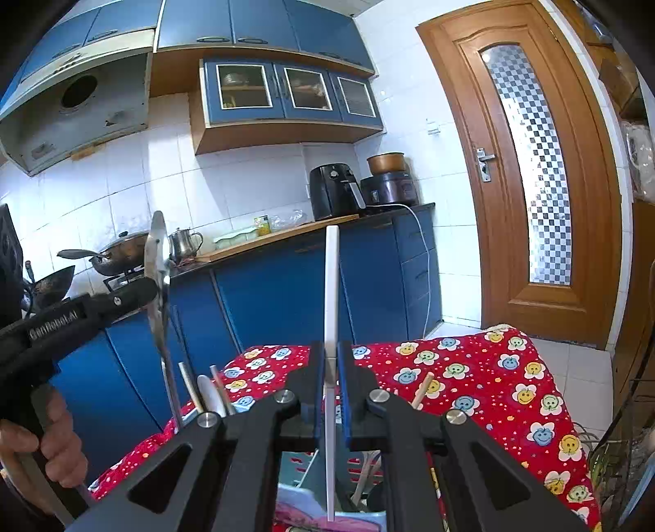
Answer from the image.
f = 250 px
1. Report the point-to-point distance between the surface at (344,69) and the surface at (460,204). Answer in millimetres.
1080 mm
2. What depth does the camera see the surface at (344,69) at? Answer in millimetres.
1116 mm
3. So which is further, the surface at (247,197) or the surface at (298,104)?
The surface at (247,197)
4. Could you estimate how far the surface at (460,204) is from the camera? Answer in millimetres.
1229 mm
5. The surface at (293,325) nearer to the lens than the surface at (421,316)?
Yes
